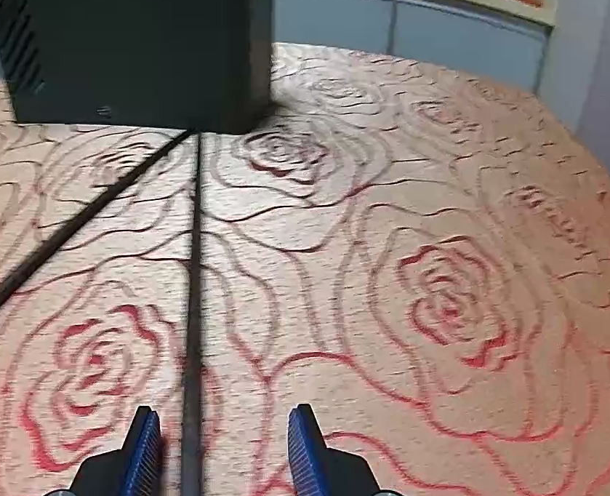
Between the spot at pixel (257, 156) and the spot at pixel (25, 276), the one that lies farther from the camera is the spot at pixel (257, 156).
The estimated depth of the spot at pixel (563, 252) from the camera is 22.2 centimetres.
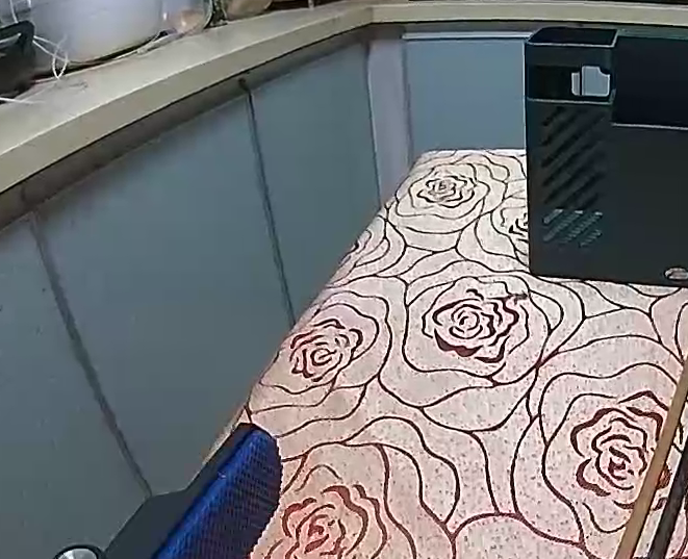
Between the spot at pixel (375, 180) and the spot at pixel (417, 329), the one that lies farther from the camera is the spot at pixel (375, 180).
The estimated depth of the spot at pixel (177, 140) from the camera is 81.3 centimetres.
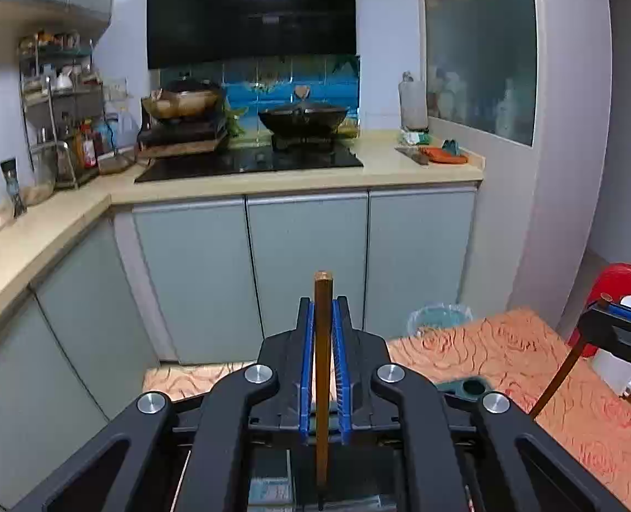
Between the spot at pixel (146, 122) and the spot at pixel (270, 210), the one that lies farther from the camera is the spot at pixel (146, 122).
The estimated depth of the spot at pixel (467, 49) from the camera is 94.0 centimetres.
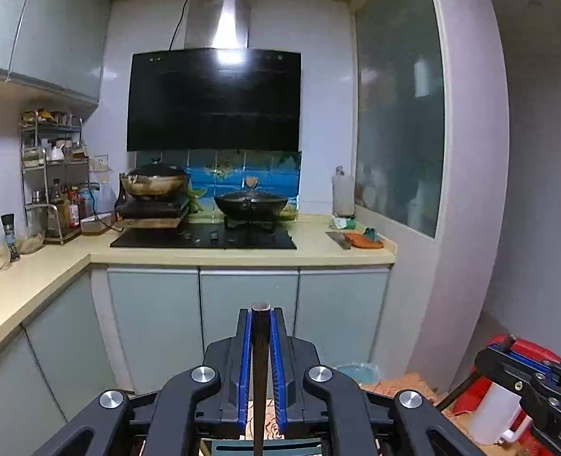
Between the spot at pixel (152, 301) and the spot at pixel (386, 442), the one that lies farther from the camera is the spot at pixel (152, 301).
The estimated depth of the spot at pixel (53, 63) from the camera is 78.0 centimetres.
